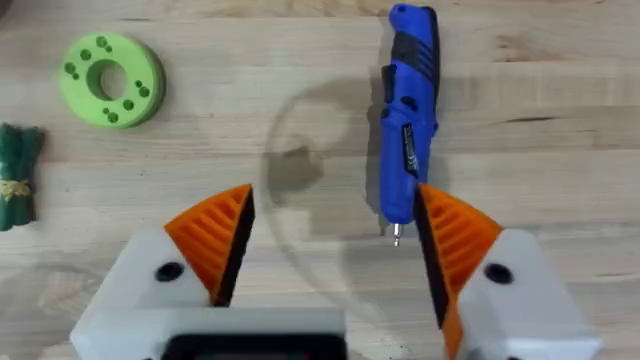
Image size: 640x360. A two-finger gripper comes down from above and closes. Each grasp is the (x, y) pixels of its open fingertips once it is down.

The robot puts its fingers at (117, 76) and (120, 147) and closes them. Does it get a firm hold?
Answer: Yes

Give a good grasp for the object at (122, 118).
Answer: [[118, 80], [127, 26]]

